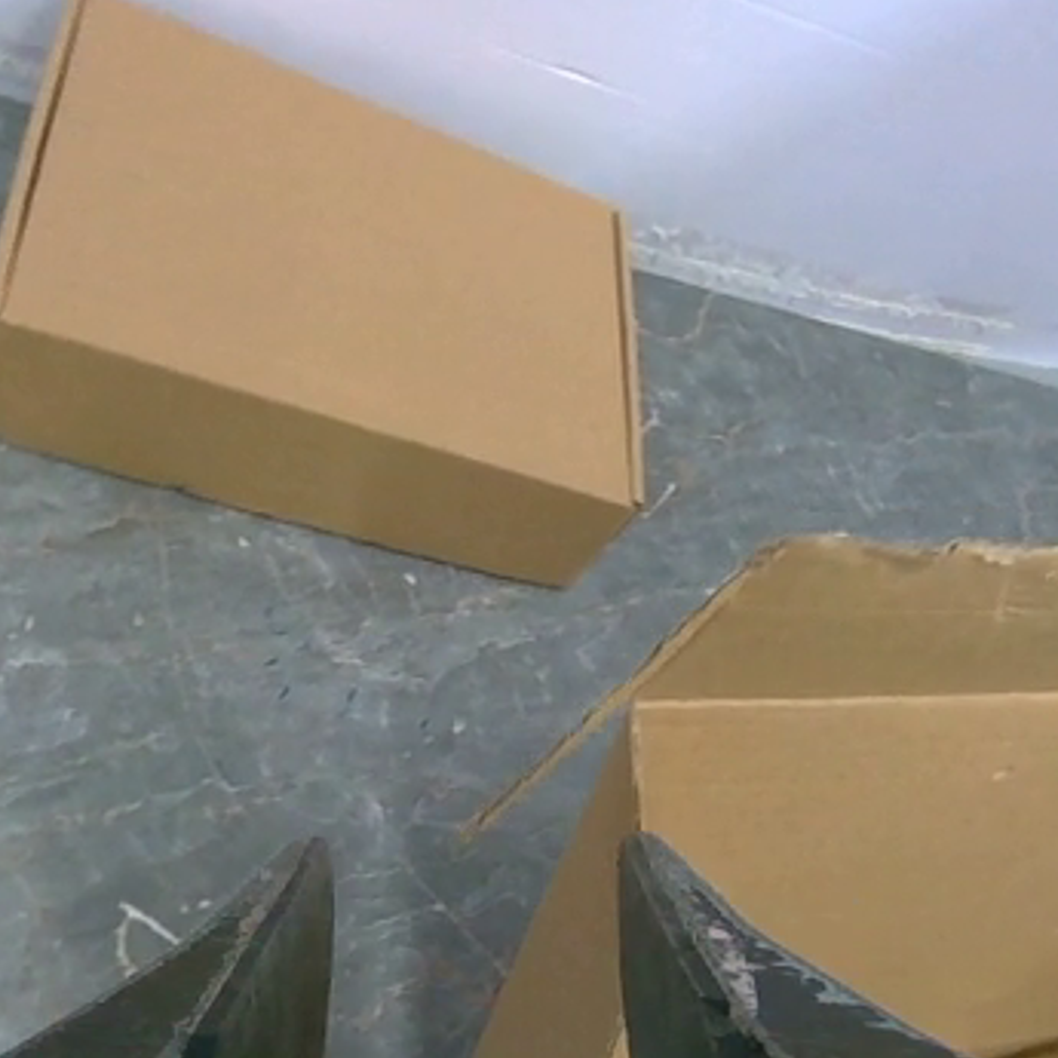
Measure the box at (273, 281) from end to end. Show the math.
Actual size: about 26.0 cm
Endpoints: (10, 204), (633, 387)
Size in pixels = sqrt((633 - 10)^2 + (387 - 204)^2) = 649 px
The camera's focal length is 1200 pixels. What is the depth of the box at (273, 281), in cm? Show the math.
Depth = focal length * actual size / size in pixels = 1200 * 26.0 / 649 = 48.1 cm
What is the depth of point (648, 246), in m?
0.66
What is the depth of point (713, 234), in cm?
66.4
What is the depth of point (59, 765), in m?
0.41
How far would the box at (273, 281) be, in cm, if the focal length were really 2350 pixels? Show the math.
Depth = focal length * actual size / size in pixels = 2350 * 26.0 / 649 = 94.1 cm
